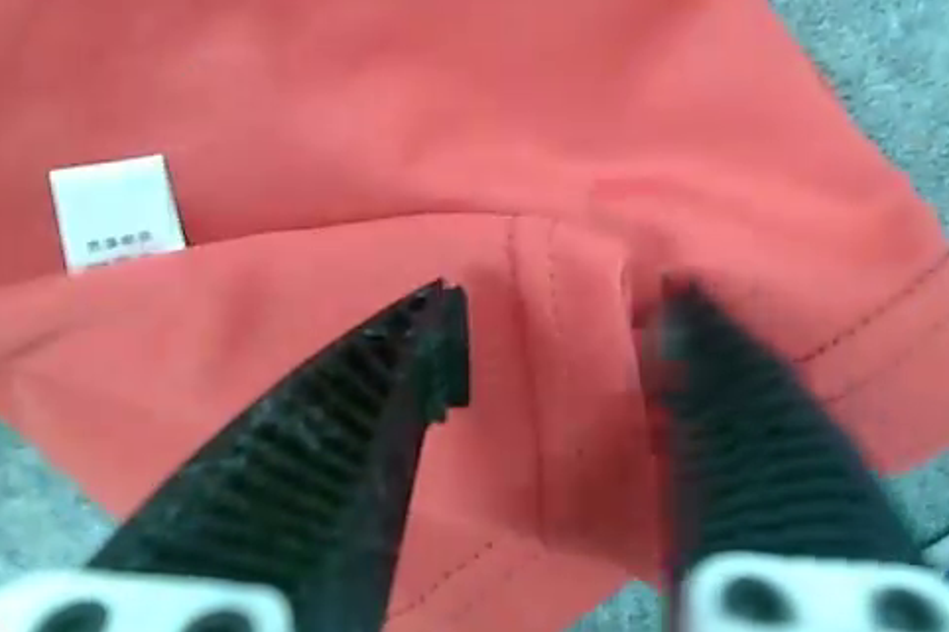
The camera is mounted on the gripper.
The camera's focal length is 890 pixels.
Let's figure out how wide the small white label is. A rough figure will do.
Maybe 20 mm.
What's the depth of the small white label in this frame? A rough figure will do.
149 mm or so.
